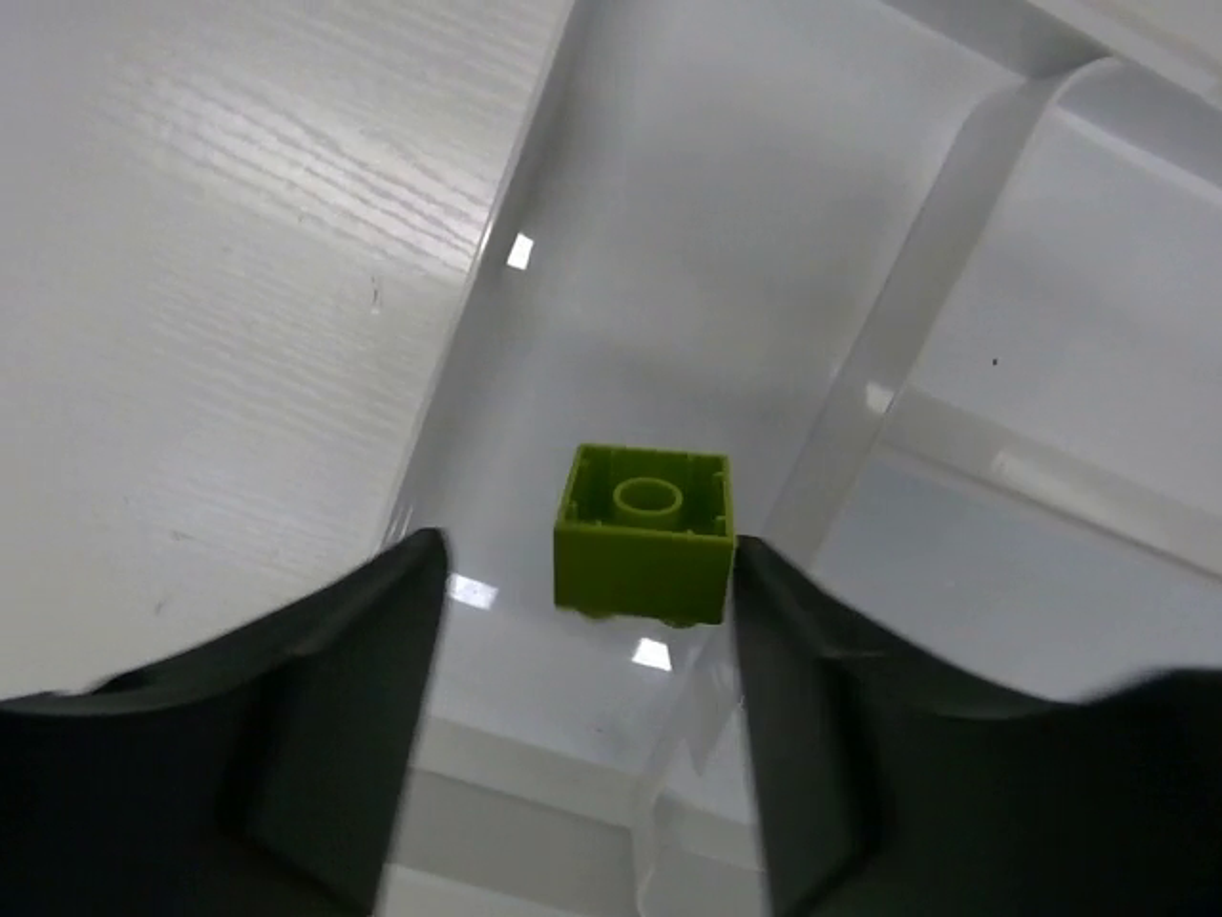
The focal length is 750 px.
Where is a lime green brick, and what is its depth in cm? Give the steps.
Position in the image: (646, 539)
Opposite edges: (554, 529), (733, 543)
Apparent size = sqrt((733 - 554)**2 + (543 - 529)**2) = 180 px
Real size ~ 3.2 cm
Distance = focal length * real size / apparent size = 750 * 3.2 / 180 = 13.3 cm
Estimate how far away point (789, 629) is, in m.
0.095
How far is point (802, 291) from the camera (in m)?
0.209
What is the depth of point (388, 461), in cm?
21.9
